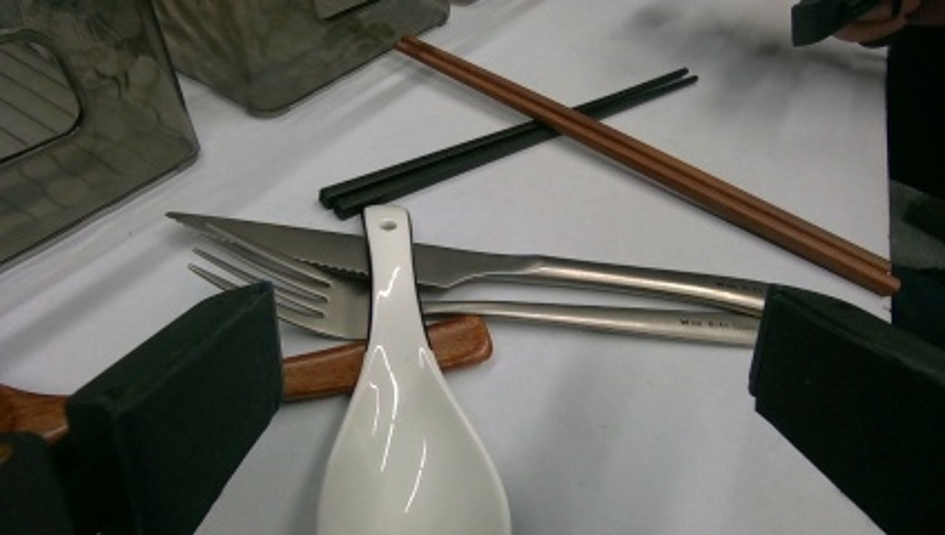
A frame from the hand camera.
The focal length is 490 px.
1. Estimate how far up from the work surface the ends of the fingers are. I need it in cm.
about 4.5 centimeters
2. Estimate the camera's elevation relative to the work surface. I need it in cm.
about 13.5 centimeters
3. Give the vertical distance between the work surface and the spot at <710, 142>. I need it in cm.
about 0.0 centimeters
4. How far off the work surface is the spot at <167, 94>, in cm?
about 3.1 centimeters
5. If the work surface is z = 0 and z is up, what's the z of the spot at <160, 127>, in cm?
about 2.1 centimeters
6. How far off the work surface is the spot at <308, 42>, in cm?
about 2.7 centimeters
